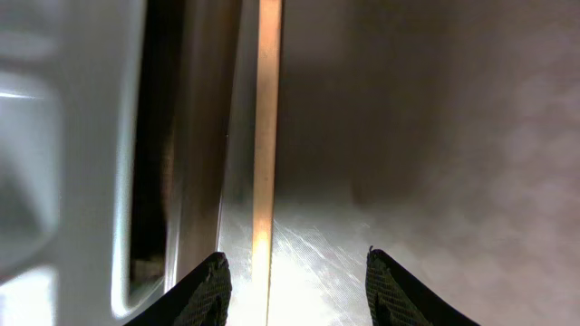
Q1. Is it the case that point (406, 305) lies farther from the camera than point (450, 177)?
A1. No.

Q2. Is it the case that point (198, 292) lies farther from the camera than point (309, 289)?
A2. No.

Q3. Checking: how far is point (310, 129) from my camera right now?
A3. The depth at point (310, 129) is 107 millimetres.

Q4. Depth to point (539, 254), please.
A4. The distance between the camera and point (539, 254) comes out to 113 millimetres.

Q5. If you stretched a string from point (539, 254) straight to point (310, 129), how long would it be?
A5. The estimated distance from point (310, 129) to point (539, 254) is 101 millimetres.

